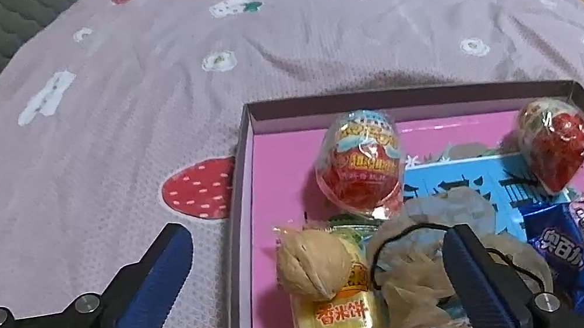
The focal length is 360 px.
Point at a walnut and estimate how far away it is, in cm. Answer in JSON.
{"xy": [312, 264], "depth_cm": 14.5}
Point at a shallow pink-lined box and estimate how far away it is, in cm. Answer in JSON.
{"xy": [243, 256], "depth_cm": 18.8}
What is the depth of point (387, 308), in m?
0.151
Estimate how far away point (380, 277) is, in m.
0.152
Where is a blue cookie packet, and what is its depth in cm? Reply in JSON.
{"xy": [577, 259], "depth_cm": 13.9}
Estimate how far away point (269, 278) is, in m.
0.191
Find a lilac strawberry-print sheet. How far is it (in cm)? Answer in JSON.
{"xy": [269, 46], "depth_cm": 36.8}
